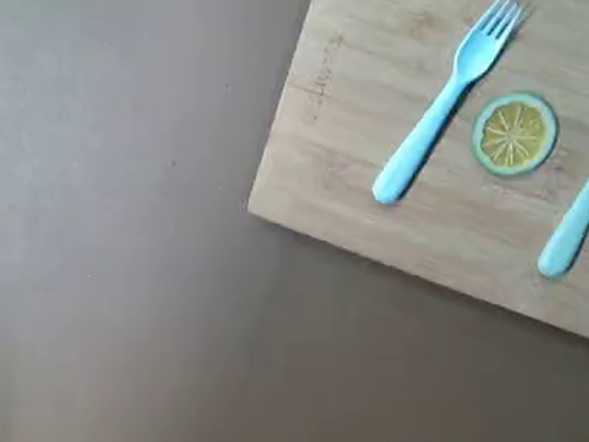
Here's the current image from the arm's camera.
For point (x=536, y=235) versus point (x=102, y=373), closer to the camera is point (x=536, y=235).
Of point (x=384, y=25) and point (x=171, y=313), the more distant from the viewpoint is point (x=171, y=313).
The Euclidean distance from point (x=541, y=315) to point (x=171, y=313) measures 32.5 cm.
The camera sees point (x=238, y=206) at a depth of 48.9 cm.
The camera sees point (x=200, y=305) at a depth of 51.7 cm.
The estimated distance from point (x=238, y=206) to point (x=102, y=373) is 23.2 cm.
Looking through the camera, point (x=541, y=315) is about 46.1 cm away.
